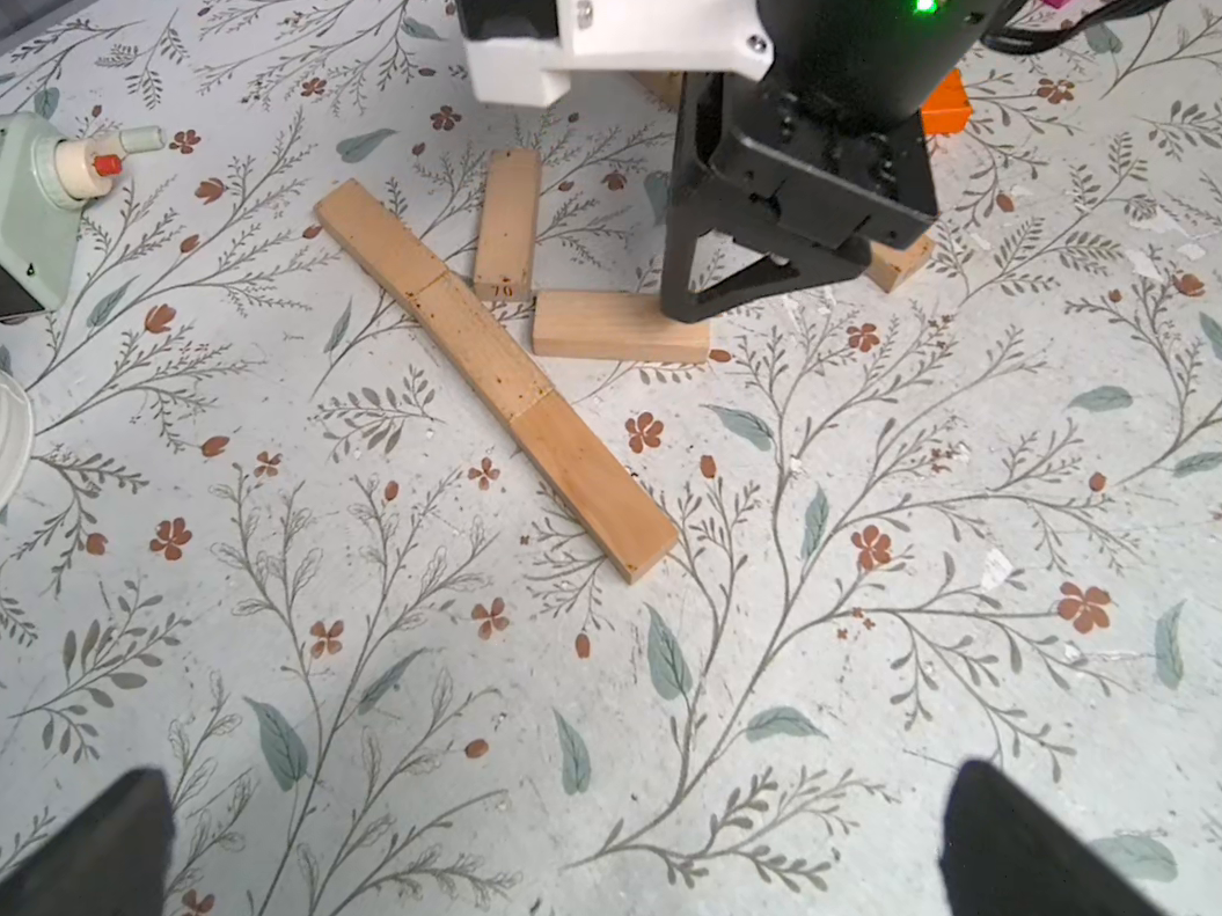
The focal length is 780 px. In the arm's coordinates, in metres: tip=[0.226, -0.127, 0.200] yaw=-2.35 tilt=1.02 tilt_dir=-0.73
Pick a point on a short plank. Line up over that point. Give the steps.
Short plank: pixel (619, 324)
Going straight down, the gripper lands at: (603, 843)
Gap right in the image: about 0.015 m
Gap up in the image: about 0.181 m
Image right, in the arm's axes = (cos(yaw), sin(yaw)) = (cos(-2.35), sin(-2.35)) = (-0.703, -0.711)
Image up, in the arm's axes = (-sin(yaw), cos(yaw)) = (0.711, -0.703)
Move = gap right * image right + gap up * image up = 0.015 * (-0.703, -0.711) + 0.181 * (0.711, -0.703) = (0.118, -0.138) m
Target = tip + move = (0.226, -0.127) + (0.118, -0.138) = (0.344, -0.265) m
Length of the move = sqrt(0.118^2 + (-0.138)^2) = 0.182 m
Lined up to begin with (within 0.02 m)? 0.182 >= 0.02, so no
